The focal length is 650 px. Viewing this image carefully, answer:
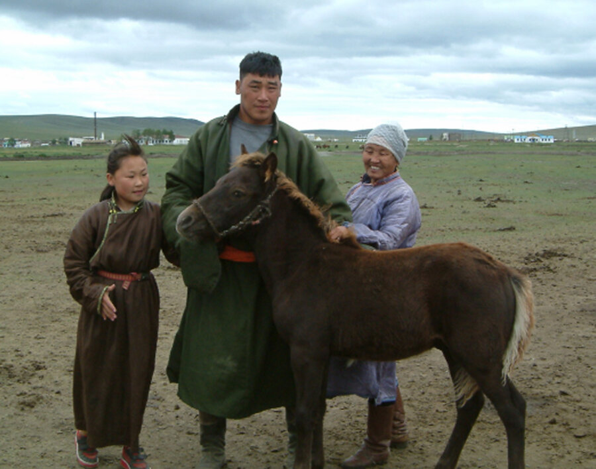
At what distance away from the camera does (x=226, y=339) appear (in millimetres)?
4262

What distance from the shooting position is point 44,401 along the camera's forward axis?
5.48 meters

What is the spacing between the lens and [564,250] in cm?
1079

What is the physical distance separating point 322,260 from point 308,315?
1.21ft

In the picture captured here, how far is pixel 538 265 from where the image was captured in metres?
9.86

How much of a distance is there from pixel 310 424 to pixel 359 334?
0.64 metres

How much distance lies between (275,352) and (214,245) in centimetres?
88

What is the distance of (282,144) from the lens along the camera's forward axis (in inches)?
173

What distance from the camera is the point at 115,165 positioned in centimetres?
424

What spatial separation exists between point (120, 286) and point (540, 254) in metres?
8.06

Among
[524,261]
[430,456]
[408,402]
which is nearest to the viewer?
[430,456]

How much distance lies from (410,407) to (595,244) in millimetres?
7279

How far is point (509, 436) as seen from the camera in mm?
3887

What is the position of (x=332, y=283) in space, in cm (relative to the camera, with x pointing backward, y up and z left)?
(-403, -31, -21)

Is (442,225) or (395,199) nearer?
(395,199)

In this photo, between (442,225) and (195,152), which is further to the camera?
(442,225)

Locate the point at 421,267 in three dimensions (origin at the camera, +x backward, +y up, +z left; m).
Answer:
(-3.89, -0.20, -0.74)

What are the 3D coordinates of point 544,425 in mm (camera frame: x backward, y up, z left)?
(-5035, -1479, -1905)

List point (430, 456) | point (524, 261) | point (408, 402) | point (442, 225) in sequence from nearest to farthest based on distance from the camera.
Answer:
point (430, 456) < point (408, 402) < point (524, 261) < point (442, 225)

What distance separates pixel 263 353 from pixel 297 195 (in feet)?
3.54

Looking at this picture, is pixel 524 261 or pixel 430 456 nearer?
pixel 430 456

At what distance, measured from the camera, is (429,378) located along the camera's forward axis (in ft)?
19.8

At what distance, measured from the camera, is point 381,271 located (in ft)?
13.0
